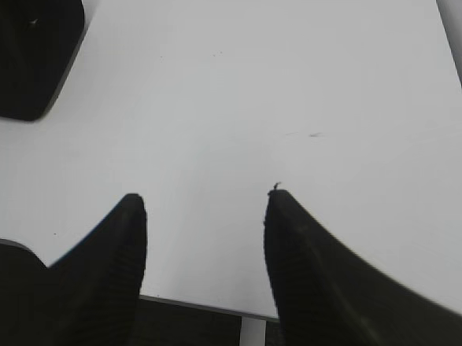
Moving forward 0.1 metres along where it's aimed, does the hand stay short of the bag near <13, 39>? Yep
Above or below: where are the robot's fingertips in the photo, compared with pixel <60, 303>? In the photo, the robot's fingertips are above pixel <60, 303>.
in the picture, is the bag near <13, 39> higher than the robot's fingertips Yep.
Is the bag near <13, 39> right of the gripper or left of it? The bag near <13, 39>? left.
